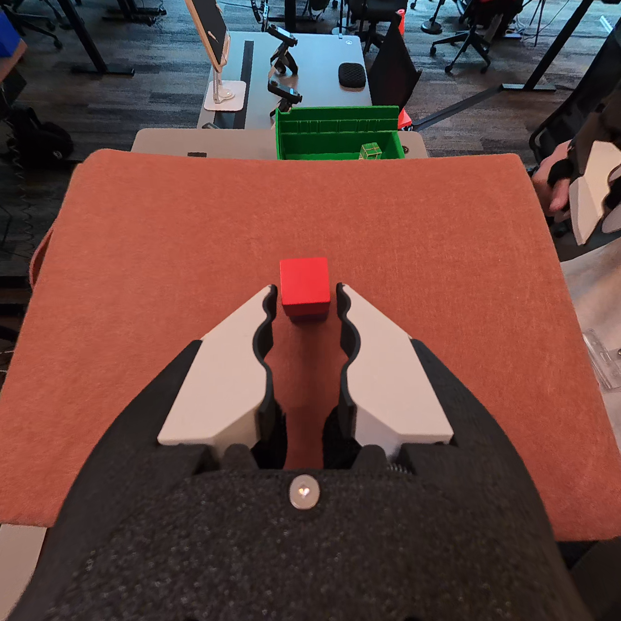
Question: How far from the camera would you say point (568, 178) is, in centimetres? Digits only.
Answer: 27

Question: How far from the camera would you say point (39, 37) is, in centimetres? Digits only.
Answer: 271

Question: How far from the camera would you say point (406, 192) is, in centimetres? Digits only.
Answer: 21

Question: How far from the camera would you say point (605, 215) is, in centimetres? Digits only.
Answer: 30

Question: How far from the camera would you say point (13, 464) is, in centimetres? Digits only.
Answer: 15

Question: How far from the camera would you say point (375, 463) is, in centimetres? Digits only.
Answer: 6

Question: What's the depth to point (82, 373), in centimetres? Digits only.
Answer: 17

